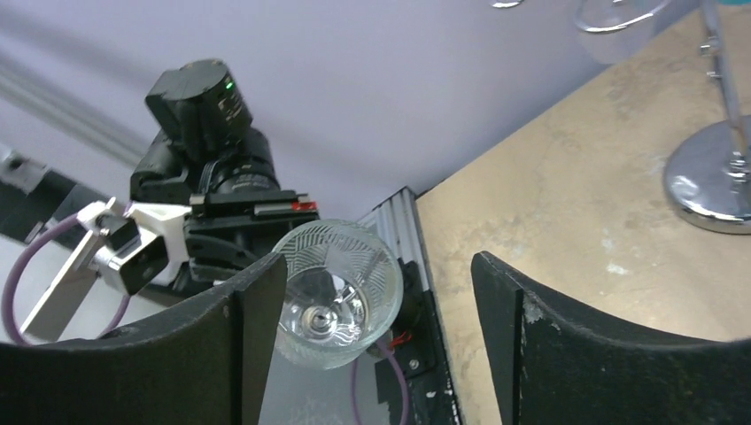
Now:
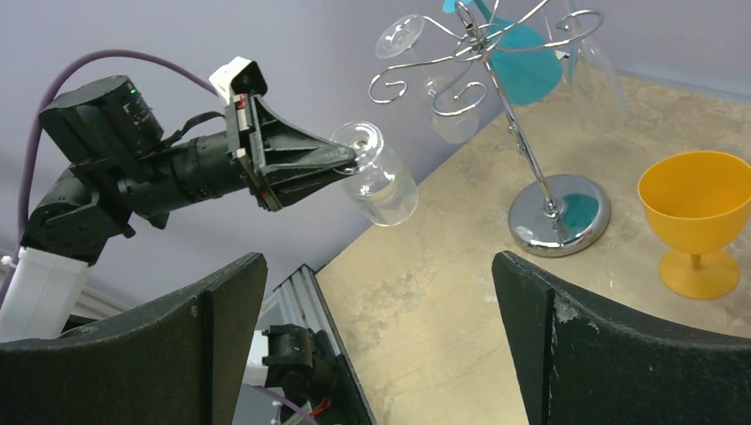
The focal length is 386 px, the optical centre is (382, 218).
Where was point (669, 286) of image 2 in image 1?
out of view
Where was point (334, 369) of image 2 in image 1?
[419, 305]
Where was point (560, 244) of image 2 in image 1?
[737, 218]
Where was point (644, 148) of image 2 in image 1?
out of view
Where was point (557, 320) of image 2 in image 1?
on the gripper
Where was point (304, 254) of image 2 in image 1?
[406, 176]
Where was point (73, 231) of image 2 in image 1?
moved
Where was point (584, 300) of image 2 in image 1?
on the gripper
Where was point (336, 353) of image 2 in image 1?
[424, 288]
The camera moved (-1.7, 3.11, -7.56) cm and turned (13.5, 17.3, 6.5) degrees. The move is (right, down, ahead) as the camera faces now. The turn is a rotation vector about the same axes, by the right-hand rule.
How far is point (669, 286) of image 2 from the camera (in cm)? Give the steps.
Match in image 1: out of view, so can't triangulate
Depth ≈ 46.0 cm
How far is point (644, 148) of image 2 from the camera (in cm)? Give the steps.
Match in image 1: out of view, so can't triangulate
Depth ≈ 58.8 cm
